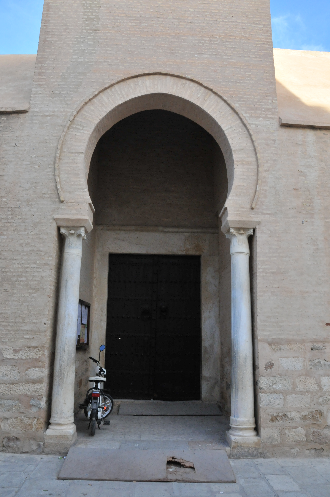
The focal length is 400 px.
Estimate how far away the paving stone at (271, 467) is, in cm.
441.4
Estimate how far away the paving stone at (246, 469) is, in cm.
435.9
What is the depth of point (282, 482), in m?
4.012
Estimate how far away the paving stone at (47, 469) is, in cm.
420.3
